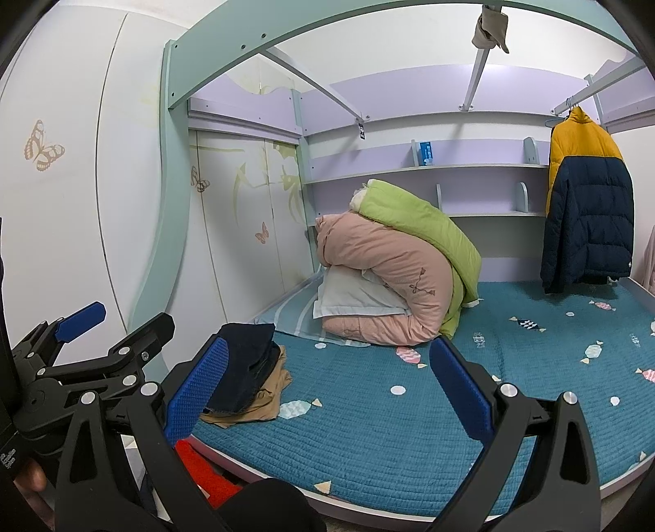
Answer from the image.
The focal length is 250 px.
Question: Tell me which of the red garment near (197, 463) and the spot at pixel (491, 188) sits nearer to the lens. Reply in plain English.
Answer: Weighing the red garment near (197, 463) against the spot at pixel (491, 188) for camera distance, the nearer is the red garment near (197, 463).

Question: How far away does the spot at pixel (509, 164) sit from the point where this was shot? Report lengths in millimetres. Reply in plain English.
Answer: The range from the camera to the spot at pixel (509, 164) is 811 millimetres.

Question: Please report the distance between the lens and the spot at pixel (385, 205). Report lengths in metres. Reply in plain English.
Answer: The estimated depth of the spot at pixel (385, 205) from the camera is 0.836 metres.

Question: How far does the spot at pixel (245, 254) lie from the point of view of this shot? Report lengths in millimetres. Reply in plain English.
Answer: In this image, the depth of the spot at pixel (245, 254) is roughly 942 millimetres.

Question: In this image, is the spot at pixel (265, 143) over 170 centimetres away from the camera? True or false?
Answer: False

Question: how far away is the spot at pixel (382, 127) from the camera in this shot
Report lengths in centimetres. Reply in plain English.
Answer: The spot at pixel (382, 127) lies at roughly 108.9 centimetres from the camera.

